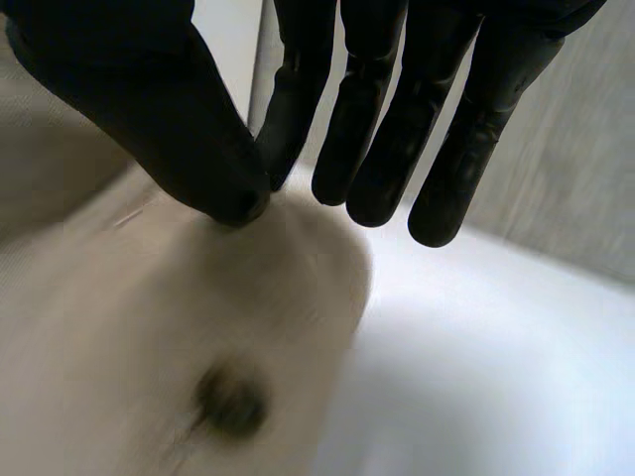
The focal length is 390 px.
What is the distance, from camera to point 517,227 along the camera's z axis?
49.0 centimetres

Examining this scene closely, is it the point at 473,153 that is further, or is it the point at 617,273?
the point at 617,273

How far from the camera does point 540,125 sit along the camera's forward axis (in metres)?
0.459

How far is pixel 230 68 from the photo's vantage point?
77.1 centimetres

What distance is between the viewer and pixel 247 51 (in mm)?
781

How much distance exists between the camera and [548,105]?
0.451 m

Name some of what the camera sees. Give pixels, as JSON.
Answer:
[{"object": "dark button", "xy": [230, 400]}]

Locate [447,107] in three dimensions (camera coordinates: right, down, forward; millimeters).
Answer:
(183, -174, 534)

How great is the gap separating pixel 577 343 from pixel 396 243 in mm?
176

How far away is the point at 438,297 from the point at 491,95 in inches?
7.82

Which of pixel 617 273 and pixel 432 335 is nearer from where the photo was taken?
pixel 432 335

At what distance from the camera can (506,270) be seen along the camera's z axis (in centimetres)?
38.4

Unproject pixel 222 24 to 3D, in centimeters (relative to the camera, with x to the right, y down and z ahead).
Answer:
(-16.9, -39.0, 71.9)

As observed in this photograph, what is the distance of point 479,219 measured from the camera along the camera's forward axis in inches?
20.54

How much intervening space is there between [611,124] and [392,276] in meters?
0.312

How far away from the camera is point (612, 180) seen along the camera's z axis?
16.38 inches

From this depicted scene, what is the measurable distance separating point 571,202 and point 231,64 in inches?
25.07

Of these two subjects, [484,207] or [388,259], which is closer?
[388,259]
